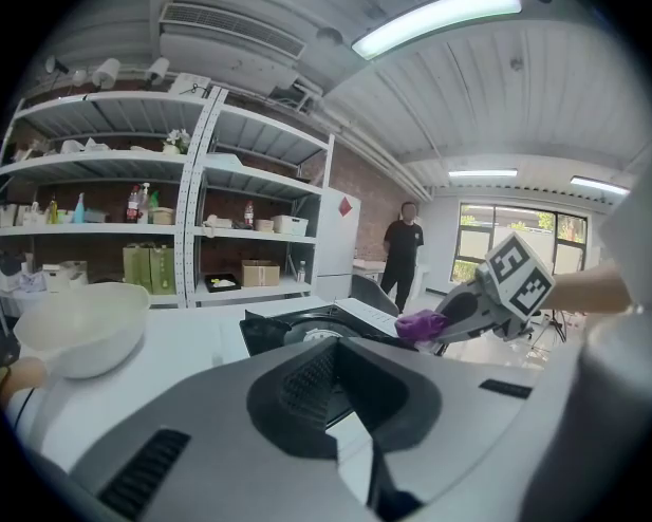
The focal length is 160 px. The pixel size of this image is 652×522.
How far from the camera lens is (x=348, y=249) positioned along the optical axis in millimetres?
1715

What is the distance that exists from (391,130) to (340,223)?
77.69 inches

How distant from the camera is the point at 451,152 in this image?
6.416 feet

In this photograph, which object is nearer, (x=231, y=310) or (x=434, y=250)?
(x=231, y=310)

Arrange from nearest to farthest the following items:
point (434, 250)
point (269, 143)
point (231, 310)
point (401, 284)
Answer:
point (231, 310) < point (269, 143) < point (401, 284) < point (434, 250)

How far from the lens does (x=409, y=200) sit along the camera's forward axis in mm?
3743

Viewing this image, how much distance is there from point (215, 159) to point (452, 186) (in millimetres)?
5087

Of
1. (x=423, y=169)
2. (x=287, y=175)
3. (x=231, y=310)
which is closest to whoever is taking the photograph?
(x=231, y=310)

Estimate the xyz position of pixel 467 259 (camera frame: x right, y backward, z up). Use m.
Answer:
(3.739, -3.367, 0.047)

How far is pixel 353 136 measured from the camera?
188.7 centimetres

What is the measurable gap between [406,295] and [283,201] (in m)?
1.95

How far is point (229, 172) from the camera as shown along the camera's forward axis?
3.111 feet

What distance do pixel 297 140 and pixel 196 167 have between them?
84.9 centimetres

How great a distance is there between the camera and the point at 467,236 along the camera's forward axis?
3390mm

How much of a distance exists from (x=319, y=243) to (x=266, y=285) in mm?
565

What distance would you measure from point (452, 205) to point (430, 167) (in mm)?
1517

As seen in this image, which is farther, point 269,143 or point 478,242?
point 478,242

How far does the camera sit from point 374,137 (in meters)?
2.30

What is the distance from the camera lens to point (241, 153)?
1.37 metres

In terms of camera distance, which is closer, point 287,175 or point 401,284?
point 287,175

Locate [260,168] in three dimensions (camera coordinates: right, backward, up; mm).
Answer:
(-716, -1532, 1002)

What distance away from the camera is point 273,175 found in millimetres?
1035

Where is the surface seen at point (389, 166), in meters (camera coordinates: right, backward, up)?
(1.113, -2.476, 1.690)
